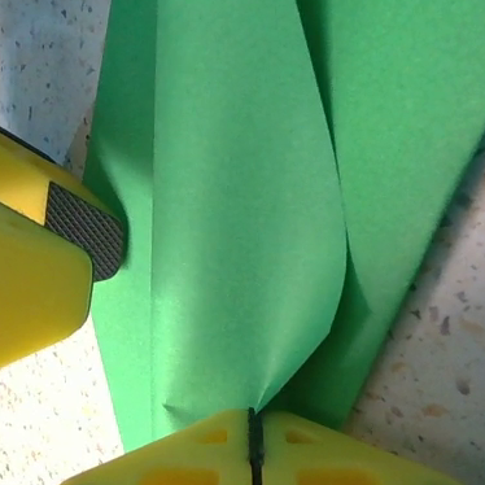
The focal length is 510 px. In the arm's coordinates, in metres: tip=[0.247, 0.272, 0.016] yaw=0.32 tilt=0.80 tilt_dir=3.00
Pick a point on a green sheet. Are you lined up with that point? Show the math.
Green sheet: at (292, 113)
Where the gripper would land if lowered straight down: (289, 418)
Gap right in the picture ≈ 0.008 m
Gap up in the picture ≈ 0.056 m
Picture right, in the arm's axes = (cos(yaw), sin(yaw)) = (cos(0.32), sin(0.32)) = (0.949, 0.315)
Picture up, in the arm's axes = (-sin(yaw), cos(yaw)) = (-0.315, 0.949)
Move = gap right * picture right + gap up * picture up = 0.008 * (0.949, 0.315) + 0.056 * (-0.315, 0.949) = (-0.010, 0.056) m
Goal = tip + move = (0.247, 0.272) + (-0.010, 0.056) = (0.237, 0.328) m
Length of the move = sqrt((-0.010)^2 + 0.056^2) = 0.057 m
Lined up (within 0.02 m)? 0.057 >= 0.02, so no
